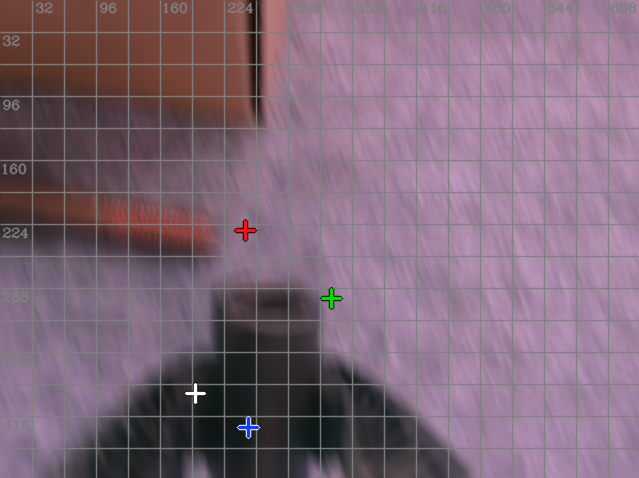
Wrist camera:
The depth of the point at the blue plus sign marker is 112 millimeters.
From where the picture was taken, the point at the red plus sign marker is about 173 millimeters away.
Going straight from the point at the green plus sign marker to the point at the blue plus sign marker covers 59 millimeters.
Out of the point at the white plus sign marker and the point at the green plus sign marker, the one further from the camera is the point at the green plus sign marker.
